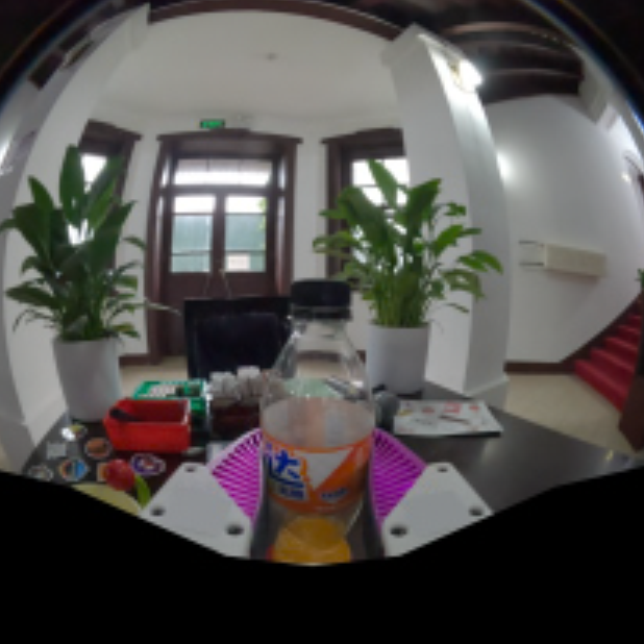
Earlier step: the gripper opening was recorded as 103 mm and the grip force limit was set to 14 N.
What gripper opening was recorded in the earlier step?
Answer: 103 mm
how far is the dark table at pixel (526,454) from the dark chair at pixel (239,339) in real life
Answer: 896 mm
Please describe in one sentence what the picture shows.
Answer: A plastic bottle with a black cap and an orange label stands before the gripper at a dark table holding potted plants and various small items, with a double door behind and a red staircase to the right.
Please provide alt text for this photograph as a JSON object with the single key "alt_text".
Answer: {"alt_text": "Wide-angle view from a gripper of items on a dark table in a white-walled room."}
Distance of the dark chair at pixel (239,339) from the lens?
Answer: 927 mm
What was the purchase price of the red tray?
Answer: The photo cannot show that.
